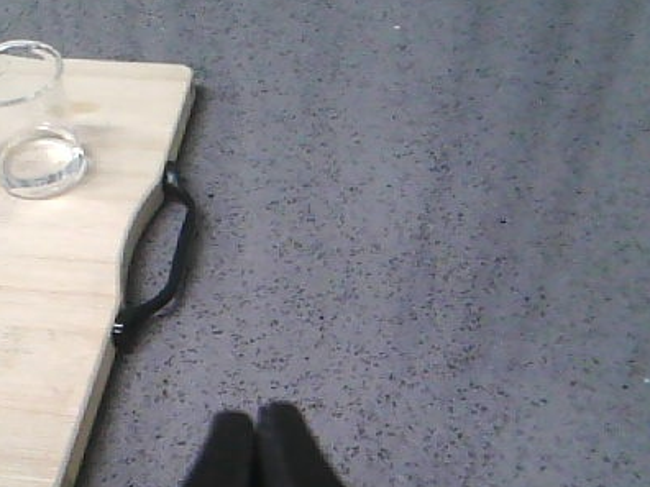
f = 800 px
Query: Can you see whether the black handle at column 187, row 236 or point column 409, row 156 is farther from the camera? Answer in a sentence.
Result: I think point column 409, row 156.
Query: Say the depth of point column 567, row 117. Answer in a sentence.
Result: It's roughly 46.5 centimetres from the lens.
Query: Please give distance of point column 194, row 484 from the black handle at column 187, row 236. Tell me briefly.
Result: Roughly 29.6 centimetres in a straight line.
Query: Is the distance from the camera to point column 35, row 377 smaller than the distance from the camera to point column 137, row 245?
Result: Yes.
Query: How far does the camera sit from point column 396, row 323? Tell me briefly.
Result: Somewhere near 36.0 centimetres.
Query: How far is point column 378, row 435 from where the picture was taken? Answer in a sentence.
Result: The depth is 32.2 centimetres.
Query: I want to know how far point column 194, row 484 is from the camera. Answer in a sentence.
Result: It's about 9.0 centimetres away.
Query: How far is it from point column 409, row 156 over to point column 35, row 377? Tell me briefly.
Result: Just about 22.7 centimetres.
